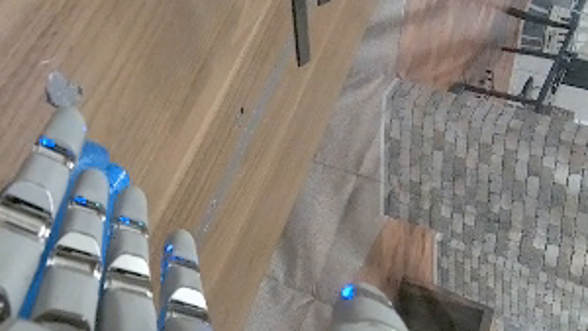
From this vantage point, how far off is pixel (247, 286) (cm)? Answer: 58.3cm
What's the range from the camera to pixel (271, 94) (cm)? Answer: 50.4cm
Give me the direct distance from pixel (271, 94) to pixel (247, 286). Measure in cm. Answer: 24.1cm
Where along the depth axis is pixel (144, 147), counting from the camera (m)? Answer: 0.290m
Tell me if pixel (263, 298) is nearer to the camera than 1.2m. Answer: Yes
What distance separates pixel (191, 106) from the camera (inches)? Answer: 13.4in
